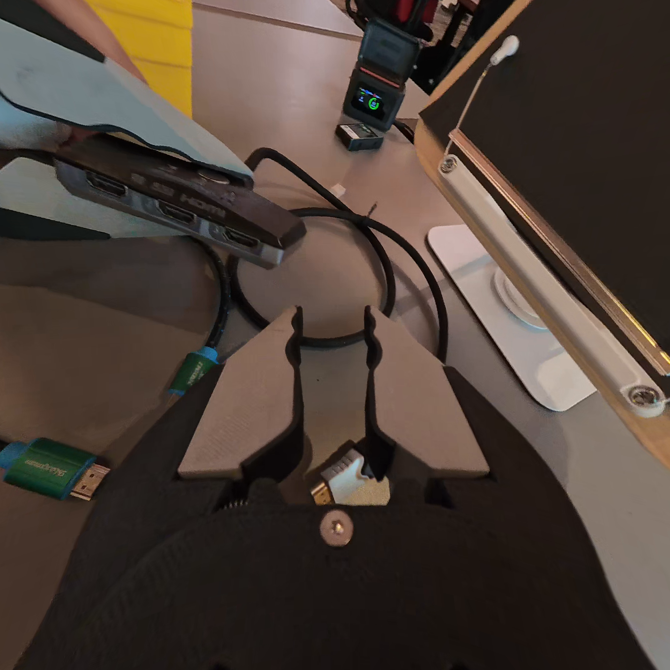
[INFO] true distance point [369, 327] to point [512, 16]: 27 cm.
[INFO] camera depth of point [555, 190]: 19 cm.
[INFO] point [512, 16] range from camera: 20 cm.
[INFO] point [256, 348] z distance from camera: 10 cm.
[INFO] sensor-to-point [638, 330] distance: 16 cm.
